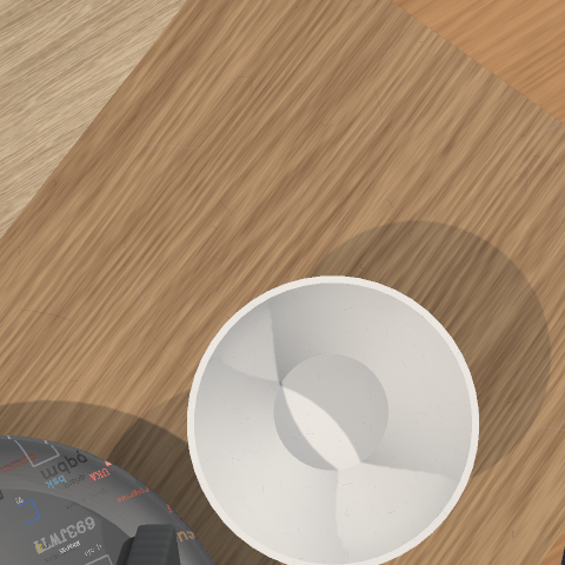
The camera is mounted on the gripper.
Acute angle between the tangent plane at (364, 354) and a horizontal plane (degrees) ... 40
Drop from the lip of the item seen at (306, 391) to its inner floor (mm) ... 33
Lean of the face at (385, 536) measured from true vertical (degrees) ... 39
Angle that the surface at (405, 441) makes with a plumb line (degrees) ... 48
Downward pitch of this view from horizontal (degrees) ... 85
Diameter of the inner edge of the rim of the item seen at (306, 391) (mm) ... 119
